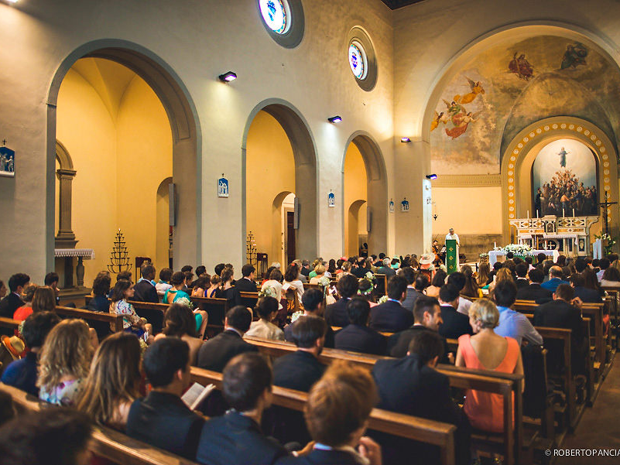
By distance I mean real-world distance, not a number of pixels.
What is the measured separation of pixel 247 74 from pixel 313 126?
2.38 meters

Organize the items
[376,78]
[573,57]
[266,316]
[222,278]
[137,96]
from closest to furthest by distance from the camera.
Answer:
[266,316] < [222,278] < [137,96] < [376,78] < [573,57]

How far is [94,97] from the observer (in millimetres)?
11480

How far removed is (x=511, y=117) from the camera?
19404 mm

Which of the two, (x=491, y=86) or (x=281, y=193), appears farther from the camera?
(x=491, y=86)

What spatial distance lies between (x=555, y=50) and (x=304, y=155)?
11541mm

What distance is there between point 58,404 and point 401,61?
14906 millimetres

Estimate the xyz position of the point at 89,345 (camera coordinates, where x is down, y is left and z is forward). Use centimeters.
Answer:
(56, 109, 231)

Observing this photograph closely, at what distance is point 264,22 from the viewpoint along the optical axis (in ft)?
33.5

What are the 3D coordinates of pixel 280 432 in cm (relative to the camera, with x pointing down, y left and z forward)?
(108, 16, 251)

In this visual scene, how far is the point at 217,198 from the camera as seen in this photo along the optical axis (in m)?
9.03

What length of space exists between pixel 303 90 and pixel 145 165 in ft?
14.7

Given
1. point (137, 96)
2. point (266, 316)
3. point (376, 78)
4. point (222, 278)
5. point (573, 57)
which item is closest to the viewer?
point (266, 316)

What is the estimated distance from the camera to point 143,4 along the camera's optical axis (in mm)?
7802

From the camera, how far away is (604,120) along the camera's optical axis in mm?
17872

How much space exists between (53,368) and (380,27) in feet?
47.6

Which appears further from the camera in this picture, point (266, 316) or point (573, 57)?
point (573, 57)

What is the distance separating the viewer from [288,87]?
1085 cm

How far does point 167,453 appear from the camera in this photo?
1.66 m

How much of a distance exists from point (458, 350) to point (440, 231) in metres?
17.6

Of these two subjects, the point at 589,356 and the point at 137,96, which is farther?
the point at 137,96

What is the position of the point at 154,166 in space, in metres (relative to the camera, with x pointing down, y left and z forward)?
(-1.69, 4.00, 12.02)

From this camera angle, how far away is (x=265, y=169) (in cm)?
1476
